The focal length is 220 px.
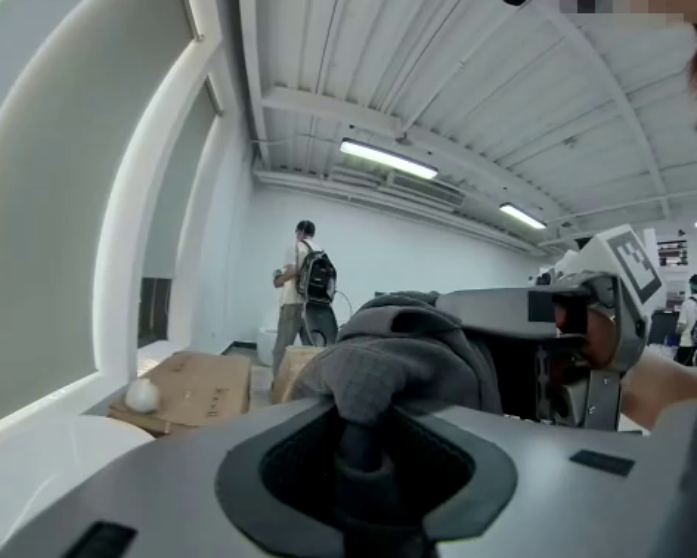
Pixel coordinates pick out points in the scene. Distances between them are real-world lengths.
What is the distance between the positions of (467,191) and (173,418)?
363.5cm

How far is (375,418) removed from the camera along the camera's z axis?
8.8 centimetres

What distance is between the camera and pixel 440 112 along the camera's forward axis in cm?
176.0

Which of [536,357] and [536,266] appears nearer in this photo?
[536,357]

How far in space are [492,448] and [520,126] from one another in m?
2.69

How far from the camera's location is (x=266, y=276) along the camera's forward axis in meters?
3.02

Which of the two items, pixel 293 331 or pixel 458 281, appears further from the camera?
pixel 458 281

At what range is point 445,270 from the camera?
3.68 meters

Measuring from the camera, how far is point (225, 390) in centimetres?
82.6

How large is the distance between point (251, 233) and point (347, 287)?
5.206 feet

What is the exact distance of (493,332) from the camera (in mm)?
114

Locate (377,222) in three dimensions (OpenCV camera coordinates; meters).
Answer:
(0.456, -0.916, 3.483)

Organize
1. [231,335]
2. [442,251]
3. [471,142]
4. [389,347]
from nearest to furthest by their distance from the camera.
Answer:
[389,347], [471,142], [231,335], [442,251]

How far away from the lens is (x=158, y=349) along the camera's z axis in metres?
1.31

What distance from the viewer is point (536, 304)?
10.5 cm

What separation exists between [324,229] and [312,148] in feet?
3.78

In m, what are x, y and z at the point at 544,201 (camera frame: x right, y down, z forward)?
(2.790, -1.147, 2.451)

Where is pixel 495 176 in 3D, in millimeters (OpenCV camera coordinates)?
(1739, -1248, 2218)

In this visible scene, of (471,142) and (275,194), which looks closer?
(471,142)

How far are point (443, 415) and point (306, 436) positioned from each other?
0.06m

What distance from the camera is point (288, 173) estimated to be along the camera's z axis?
2881 millimetres

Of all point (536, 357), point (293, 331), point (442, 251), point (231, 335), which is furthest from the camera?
point (442, 251)

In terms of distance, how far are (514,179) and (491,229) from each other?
134.5 cm
